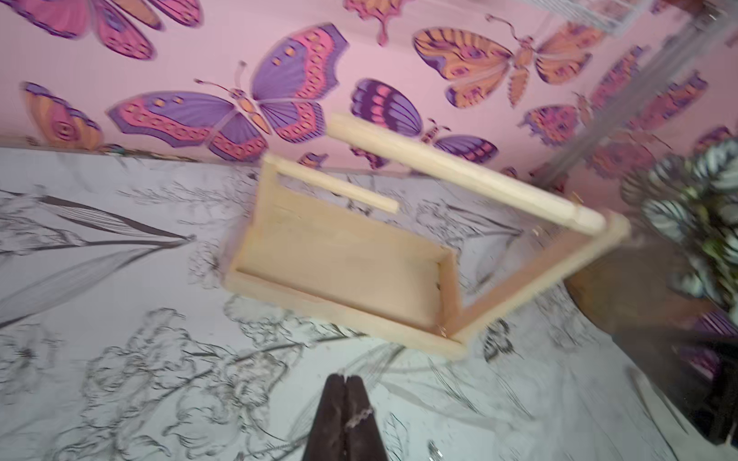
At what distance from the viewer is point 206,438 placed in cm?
27.4

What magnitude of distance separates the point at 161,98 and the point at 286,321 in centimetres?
32.7

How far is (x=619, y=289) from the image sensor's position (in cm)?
54.4

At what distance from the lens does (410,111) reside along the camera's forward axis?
53.5 centimetres

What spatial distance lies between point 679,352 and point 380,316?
0.885 ft

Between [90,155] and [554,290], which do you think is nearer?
[90,155]

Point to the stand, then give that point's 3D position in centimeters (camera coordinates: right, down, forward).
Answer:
[339, 264], at (-4.4, 4.4, 43.0)

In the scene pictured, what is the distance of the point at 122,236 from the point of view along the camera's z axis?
341 millimetres

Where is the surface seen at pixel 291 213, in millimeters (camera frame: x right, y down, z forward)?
(-118, -25, 449)

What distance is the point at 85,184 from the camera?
0.36 metres

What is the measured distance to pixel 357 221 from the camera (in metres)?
0.46

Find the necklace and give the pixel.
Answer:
(436,454)

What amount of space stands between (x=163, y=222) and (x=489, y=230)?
54.9cm

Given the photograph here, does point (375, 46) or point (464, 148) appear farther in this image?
point (464, 148)

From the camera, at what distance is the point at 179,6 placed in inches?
12.81

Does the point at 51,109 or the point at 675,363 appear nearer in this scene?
the point at 675,363

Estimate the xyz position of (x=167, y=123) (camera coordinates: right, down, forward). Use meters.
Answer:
(-0.294, -0.145, 0.417)

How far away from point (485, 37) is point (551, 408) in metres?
0.50

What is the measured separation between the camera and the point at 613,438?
446mm
